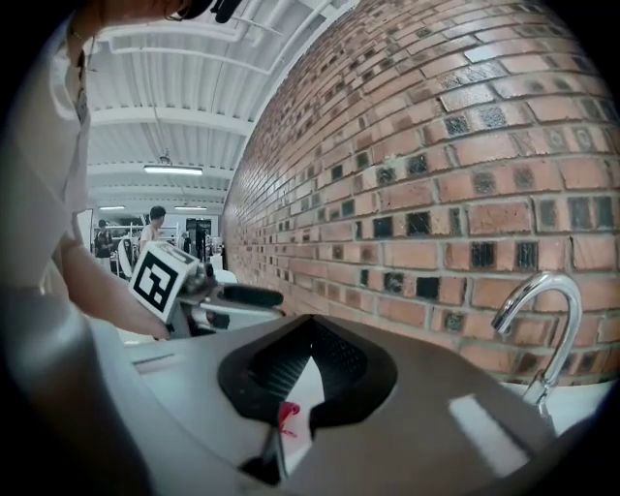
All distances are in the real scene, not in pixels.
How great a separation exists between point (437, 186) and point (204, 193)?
16.154 ft

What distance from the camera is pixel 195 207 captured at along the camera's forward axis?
3.759 metres

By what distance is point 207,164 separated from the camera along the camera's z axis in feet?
8.684

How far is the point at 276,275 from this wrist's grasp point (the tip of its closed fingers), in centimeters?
73.3

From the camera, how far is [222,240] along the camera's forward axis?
3.789 m

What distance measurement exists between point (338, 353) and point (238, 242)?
79.05 inches

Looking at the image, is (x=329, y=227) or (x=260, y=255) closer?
(x=329, y=227)

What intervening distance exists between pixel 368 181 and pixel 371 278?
0.786 feet

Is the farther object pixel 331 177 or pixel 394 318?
pixel 331 177

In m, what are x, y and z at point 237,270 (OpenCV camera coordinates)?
(-1.059, 0.370, 1.930)

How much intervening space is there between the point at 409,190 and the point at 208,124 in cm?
256.5

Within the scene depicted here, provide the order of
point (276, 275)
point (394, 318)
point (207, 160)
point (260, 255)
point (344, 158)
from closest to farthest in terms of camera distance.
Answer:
point (394, 318)
point (344, 158)
point (276, 275)
point (260, 255)
point (207, 160)

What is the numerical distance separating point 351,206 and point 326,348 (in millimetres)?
356

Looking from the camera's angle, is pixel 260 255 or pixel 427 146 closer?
pixel 427 146

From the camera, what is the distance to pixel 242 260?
1.619m

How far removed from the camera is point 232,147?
2.322 m

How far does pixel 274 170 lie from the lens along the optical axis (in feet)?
2.664

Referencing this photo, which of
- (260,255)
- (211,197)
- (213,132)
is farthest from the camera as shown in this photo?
(211,197)

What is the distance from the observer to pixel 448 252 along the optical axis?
206mm

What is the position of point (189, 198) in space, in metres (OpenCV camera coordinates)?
(-3.734, -1.417, 3.562)

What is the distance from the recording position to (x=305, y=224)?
559 mm

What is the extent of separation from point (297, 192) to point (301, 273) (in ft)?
1.124

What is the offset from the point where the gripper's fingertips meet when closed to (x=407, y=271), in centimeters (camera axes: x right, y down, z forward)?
(20.2, 0.3, 16.2)

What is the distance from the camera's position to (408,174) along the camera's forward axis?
25.6 cm

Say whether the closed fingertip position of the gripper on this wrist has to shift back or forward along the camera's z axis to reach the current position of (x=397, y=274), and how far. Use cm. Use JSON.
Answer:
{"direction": "forward", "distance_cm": 17.8}

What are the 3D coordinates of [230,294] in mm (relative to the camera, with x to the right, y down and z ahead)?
(-127, 77, 202)

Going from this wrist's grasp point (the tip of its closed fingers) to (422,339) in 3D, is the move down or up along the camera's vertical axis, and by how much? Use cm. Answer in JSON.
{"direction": "down", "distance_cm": 14.3}
